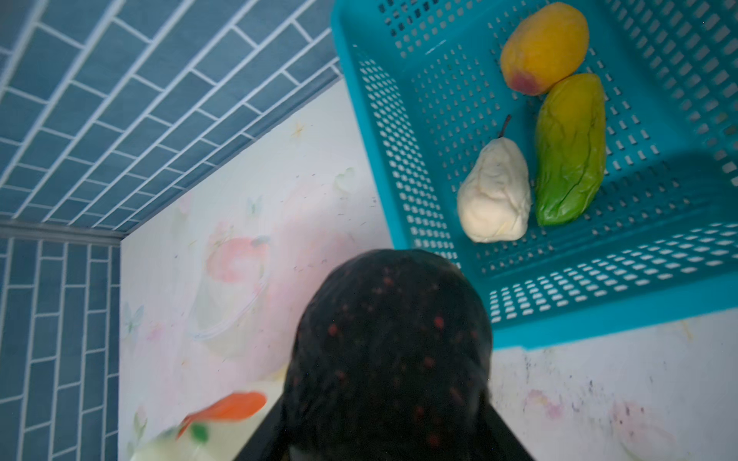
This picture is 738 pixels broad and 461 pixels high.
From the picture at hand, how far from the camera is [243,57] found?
37.1 cm

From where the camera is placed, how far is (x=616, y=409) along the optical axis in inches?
8.64

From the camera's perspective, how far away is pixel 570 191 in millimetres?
218

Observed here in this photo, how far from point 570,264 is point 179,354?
2.262 feet

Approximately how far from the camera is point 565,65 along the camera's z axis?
230 millimetres

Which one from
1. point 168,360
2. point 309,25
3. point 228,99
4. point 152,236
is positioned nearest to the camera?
point 309,25

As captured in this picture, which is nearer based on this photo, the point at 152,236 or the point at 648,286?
the point at 648,286

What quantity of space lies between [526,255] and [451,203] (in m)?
0.093

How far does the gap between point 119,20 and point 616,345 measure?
60.3cm

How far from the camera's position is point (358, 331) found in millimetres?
66

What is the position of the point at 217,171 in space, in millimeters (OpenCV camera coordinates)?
(-333, -134, 551)

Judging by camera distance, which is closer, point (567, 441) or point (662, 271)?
point (662, 271)

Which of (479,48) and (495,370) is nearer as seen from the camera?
(495,370)

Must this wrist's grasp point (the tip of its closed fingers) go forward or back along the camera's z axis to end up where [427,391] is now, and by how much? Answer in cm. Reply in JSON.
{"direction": "back", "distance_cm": 3.5}

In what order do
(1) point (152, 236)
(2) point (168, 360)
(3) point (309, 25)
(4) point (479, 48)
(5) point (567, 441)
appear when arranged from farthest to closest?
(1) point (152, 236) → (2) point (168, 360) → (3) point (309, 25) → (4) point (479, 48) → (5) point (567, 441)

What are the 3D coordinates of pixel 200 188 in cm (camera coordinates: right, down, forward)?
(-38.7, -10.5, 57.8)

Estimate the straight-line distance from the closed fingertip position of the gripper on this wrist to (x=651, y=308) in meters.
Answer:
0.160

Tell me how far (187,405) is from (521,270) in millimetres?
628

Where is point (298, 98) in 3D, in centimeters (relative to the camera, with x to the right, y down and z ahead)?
(-13.5, -23.2, 45.7)

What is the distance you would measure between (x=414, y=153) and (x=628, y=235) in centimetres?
20.9

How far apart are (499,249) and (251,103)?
0.448m

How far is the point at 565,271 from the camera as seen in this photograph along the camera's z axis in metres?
0.230

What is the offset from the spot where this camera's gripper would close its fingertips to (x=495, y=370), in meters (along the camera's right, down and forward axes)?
(0.123, 0.074, 0.170)

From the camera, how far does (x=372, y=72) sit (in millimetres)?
290

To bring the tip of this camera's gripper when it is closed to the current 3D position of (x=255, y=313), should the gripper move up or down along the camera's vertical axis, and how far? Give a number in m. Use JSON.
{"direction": "down", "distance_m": 0.068}

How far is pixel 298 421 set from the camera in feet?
0.211

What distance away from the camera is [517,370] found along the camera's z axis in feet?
0.838
